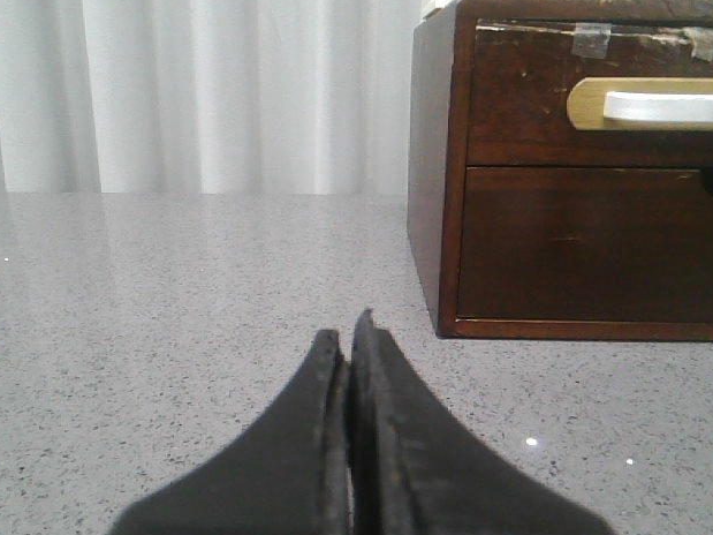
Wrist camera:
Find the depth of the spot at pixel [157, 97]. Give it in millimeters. 730 mm.
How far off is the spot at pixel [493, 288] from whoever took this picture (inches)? 14.3 in.
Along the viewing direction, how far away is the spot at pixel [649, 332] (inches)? 14.6 in.
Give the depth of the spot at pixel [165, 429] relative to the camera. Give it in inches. 11.2 in.
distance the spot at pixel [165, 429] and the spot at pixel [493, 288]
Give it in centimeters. 20.9 cm.
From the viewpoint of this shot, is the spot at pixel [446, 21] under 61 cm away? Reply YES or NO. YES.
